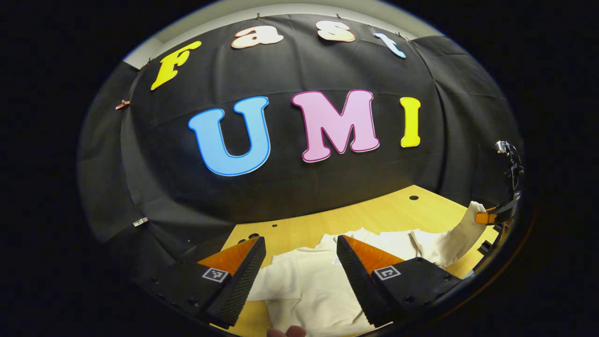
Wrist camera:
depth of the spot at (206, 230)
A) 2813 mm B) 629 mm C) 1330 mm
B
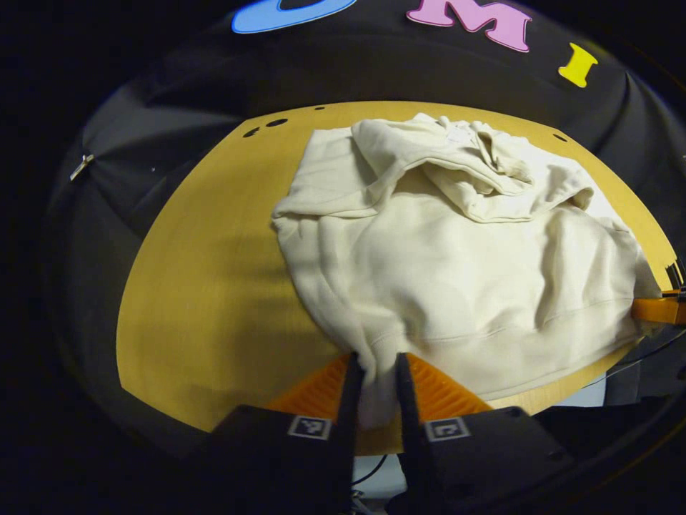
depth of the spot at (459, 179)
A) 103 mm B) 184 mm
B
